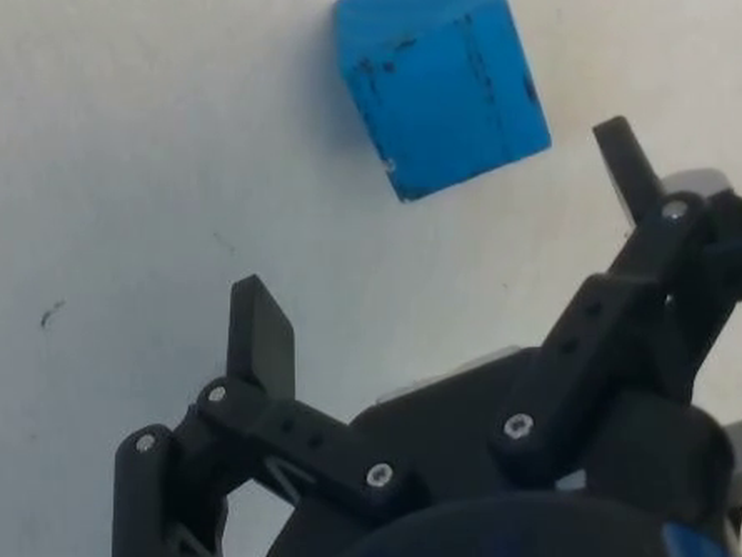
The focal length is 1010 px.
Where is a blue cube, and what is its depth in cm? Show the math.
Pixel: (444, 69)
Edge pixels: (354, 103), (518, 40)
Apparent span = sqrt((518 - 354)**2 + (103 - 40)**2) = 176 px
True span ~ 4.9 cm
Distance = focal length * true span / apparent span = 1010 * 4.9 / 176 = 28.1 cm
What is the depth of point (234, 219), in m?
0.377
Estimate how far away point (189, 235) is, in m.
0.382
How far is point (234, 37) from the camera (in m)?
0.334
